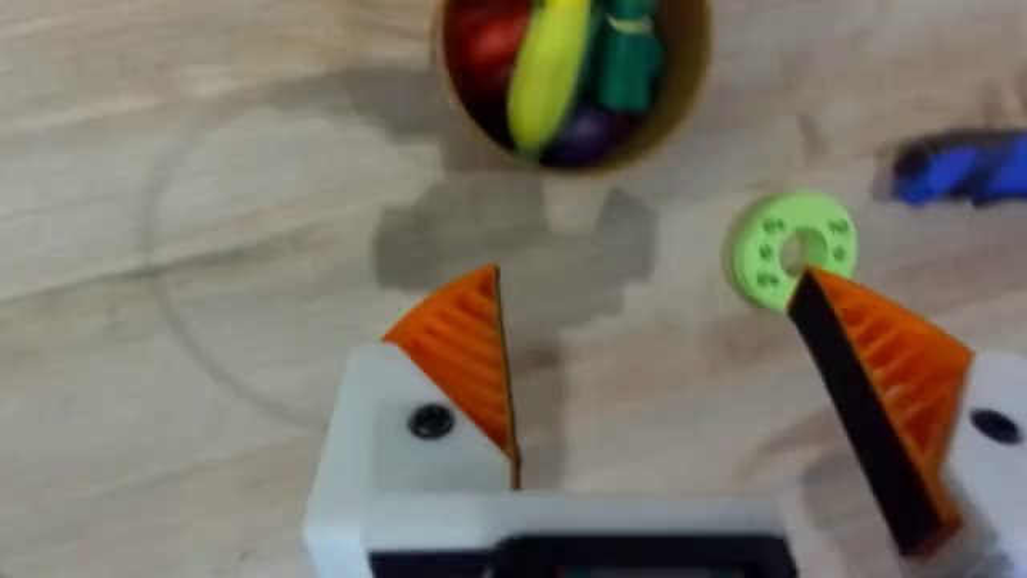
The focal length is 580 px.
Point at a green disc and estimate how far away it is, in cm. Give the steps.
Location: (799, 219)
Opposite edges: (735, 276), (847, 217)
Apparent size = √((847 − 735)² + (276 − 217)²) = 127 px
True size ≈ 9.2 cm
Distance = focal length × true size ÷ apparent size = 580 × 9.2 ÷ 127 = 42.0 cm
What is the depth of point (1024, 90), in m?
0.454
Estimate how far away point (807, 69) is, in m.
0.423
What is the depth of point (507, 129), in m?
0.351
